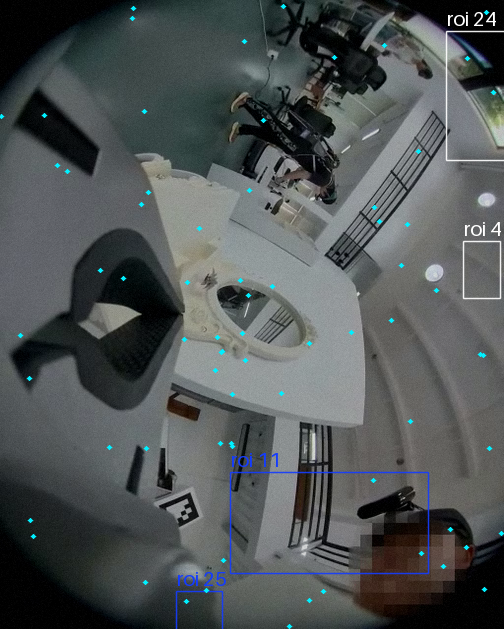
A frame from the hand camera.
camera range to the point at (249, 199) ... 161 cm
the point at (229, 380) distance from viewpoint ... 53 cm
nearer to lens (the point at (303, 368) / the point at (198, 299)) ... the point at (198, 299)
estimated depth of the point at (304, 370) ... 74 cm
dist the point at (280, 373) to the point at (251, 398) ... 19 cm
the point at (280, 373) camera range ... 66 cm
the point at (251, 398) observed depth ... 52 cm
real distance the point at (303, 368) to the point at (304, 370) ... 1 cm
